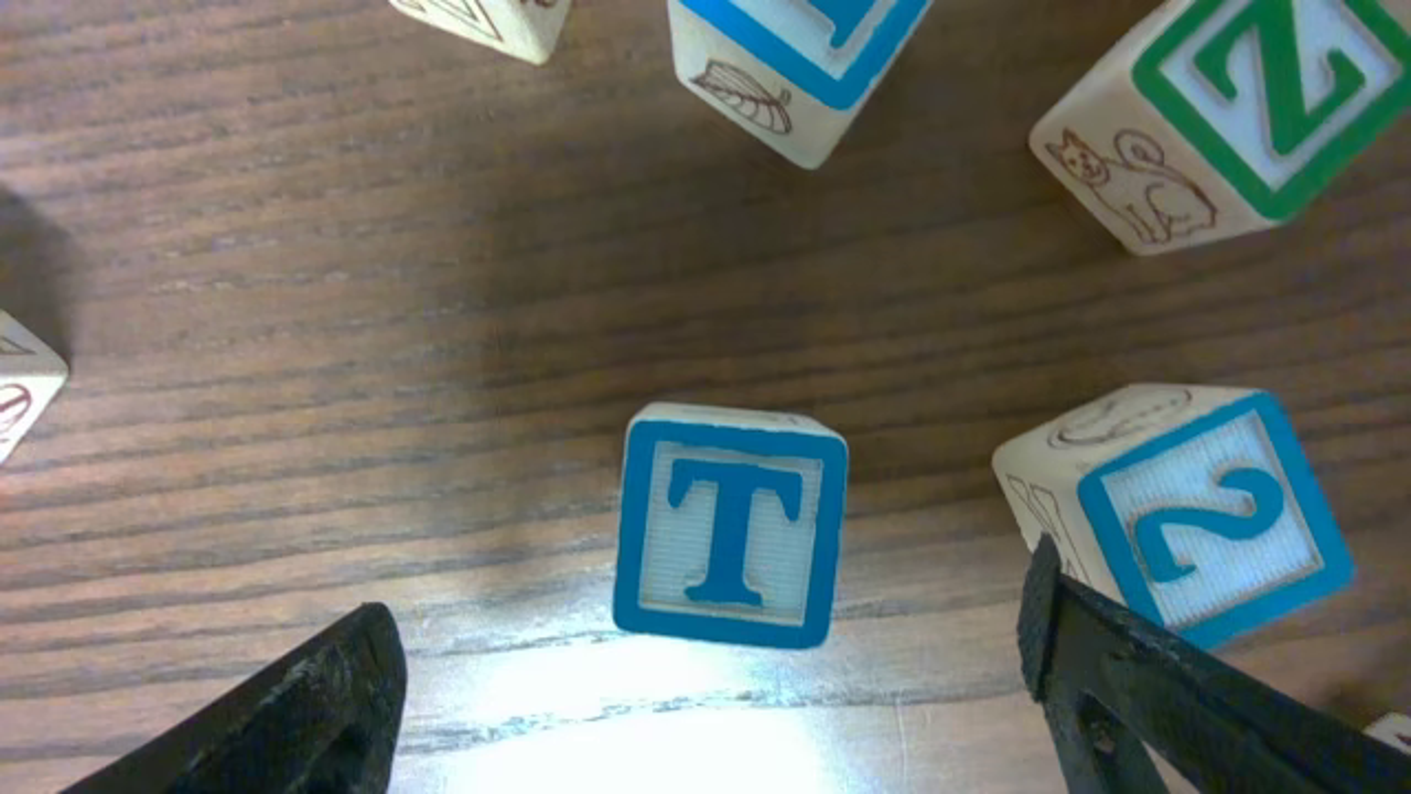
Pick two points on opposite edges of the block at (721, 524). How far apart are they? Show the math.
Actual size ≈ 2.9 cm
Edge pixels: (623, 515), (838, 536)
Size in the image = √((838 - 623)² + (536 - 515)²) = 216 px
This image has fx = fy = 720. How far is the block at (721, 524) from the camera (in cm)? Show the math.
Distance = focal length × actual size / size in the image = 720 × 2.9 / 216 = 9.7 cm
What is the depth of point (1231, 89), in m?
0.093
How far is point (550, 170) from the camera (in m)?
0.124
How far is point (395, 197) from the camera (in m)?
0.125
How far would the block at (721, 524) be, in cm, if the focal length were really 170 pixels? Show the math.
Distance = focal length × actual size / size in the image = 170 × 2.9 / 216 = 2.3 cm
